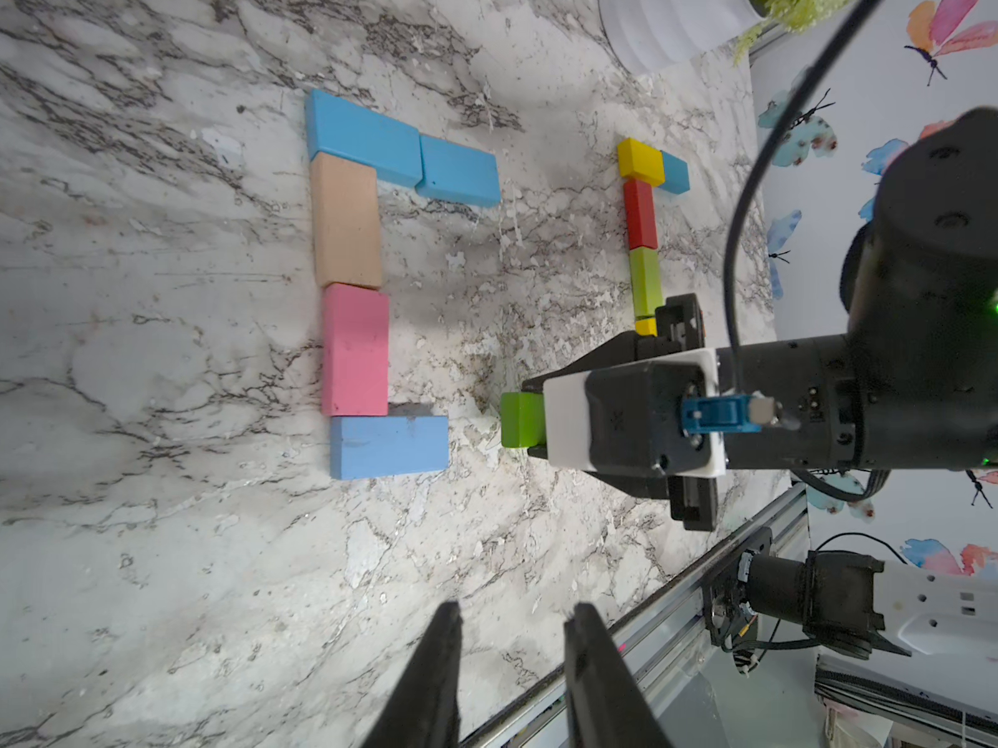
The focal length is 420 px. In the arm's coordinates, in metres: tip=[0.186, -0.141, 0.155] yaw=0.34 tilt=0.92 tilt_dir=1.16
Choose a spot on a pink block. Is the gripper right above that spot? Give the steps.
Pink block: pixel (354, 307)
Where the gripper would land: (308, 529)
Gap right in the image ≈ 0.008 m
Gap up in the image ≈ 0.100 m
Image right, in the arm's axes = (cos(yaw), sin(yaw)) = (cos(0.34), sin(0.34)) = (0.943, 0.333)
Image up, in the arm's axes = (-sin(yaw), cos(yaw)) = (-0.333, 0.943)
Move = gap right * image right + gap up * image up = 0.008 * (0.943, 0.333) + 0.100 * (-0.333, 0.943) = (-0.026, 0.097) m
New position = tip + move = (0.186, -0.141) + (-0.026, 0.097) = (0.160, -0.044) m
Distance to move = sqrt((-0.026)^2 + 0.097^2) = 0.100 m
Lined up (within 0.02 m)? 0.100 >= 0.02, so no
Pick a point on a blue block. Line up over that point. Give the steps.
Blue block: pixel (354, 133)
Where the gripper would land: (308, 529)
Gap right in the image ≈ 0.004 m
Gap up in the image ≈ 0.187 m
Image right, in the arm's axes = (cos(yaw), sin(yaw)) = (cos(0.34), sin(0.34)) = (0.943, 0.333)
Image up, in the arm's axes = (-sin(yaw), cos(yaw)) = (-0.333, 0.943)
Move = gap right * image right + gap up * image up = 0.004 * (0.943, 0.333) + 0.187 * (-0.333, 0.943) = (-0.058, 0.178) m
New position = tip + move = (0.186, -0.141) + (-0.058, 0.178) = (0.128, 0.037) m
Distance to move = sqrt((-0.058)^2 + 0.178^2) = 0.187 m
Lined up before moving (within 0.02 m)? 0.187 >= 0.02, so no
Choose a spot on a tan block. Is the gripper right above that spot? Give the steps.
Tan block: pixel (346, 222)
Where the gripper would land: (308, 529)
Gap right in the image ≈ 0.003 m
Gap up in the image ≈ 0.142 m
Image right, in the arm's axes = (cos(yaw), sin(yaw)) = (cos(0.34), sin(0.34)) = (0.943, 0.333)
Image up, in the arm's axes = (-sin(yaw), cos(yaw)) = (-0.333, 0.943)
Move = gap right * image right + gap up * image up = 0.003 * (0.943, 0.333) + 0.142 * (-0.333, 0.943) = (-0.044, 0.135) m
New position = tip + move = (0.186, -0.141) + (-0.044, 0.135) = (0.142, -0.006) m
Distance to move = sqrt((-0.044)^2 + 0.135^2) = 0.142 m
Lined up (within 0.02 m)? 0.142 >= 0.02, so no
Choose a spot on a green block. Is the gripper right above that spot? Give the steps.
Green block: pixel (521, 403)
Where the gripper would land: (308, 529)
Gap right in the image ≈ 0.092 m
Gap up in the image ≈ 0.059 m
Image right, in the arm's axes = (cos(yaw), sin(yaw)) = (cos(0.34), sin(0.34)) = (0.943, 0.333)
Image up, in the arm's axes = (-sin(yaw), cos(yaw)) = (-0.333, 0.943)
Move = gap right * image right + gap up * image up = 0.092 * (0.943, 0.333) + 0.059 * (-0.333, 0.943) = (0.067, 0.086) m
New position = tip + move = (0.186, -0.141) + (0.067, 0.086) = (0.253, -0.055) m
Distance to move = sqrt(0.067^2 + 0.086^2) = 0.109 m
Lined up (within 0.02 m)? 0.109 >= 0.02, so no
